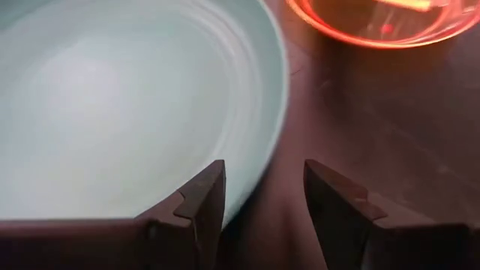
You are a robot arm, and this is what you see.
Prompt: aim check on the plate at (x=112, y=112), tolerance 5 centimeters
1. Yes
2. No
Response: 2

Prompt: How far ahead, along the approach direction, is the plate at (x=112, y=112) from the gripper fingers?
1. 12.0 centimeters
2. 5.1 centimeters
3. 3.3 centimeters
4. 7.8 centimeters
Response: 2

